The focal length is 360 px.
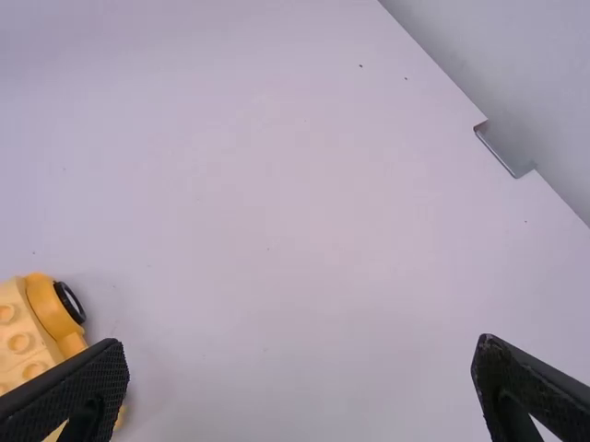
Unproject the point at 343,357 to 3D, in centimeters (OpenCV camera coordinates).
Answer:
(3.0, 8.5, 23.2)

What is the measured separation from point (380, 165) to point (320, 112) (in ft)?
0.231

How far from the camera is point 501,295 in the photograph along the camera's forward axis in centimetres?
27.8

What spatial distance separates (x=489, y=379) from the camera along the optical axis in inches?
3.42

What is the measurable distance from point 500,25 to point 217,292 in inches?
14.12

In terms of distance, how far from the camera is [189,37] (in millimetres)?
324

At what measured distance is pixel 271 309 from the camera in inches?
9.25

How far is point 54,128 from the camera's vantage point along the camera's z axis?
257mm

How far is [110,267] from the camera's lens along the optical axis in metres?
0.225

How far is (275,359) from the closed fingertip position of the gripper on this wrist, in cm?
13.7

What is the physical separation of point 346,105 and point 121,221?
214mm

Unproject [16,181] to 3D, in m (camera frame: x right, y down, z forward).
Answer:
(-0.184, -0.029, 0.235)

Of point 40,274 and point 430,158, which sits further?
point 430,158

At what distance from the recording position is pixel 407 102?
0.351 m

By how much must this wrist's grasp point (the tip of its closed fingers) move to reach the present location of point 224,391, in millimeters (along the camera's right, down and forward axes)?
(-42, 62, 114)

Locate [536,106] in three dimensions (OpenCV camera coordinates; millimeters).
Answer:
(233, -115, 346)

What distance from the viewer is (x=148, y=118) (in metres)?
0.278

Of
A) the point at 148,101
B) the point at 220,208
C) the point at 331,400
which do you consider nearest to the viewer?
the point at 331,400

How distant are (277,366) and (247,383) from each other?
0.020 m

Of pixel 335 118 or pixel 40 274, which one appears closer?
pixel 40 274

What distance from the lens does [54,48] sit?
0.944ft

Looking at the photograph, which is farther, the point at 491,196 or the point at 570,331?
the point at 491,196

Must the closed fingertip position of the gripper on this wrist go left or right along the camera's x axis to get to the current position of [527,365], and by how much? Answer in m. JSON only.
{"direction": "right", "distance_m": 0.047}

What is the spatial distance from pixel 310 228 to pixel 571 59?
274 mm

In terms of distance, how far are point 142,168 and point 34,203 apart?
0.070 m

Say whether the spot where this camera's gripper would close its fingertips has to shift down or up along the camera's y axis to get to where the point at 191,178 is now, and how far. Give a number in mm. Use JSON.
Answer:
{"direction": "up", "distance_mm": 69}

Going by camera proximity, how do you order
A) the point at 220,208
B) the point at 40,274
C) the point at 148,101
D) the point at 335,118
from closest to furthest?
the point at 40,274, the point at 220,208, the point at 148,101, the point at 335,118
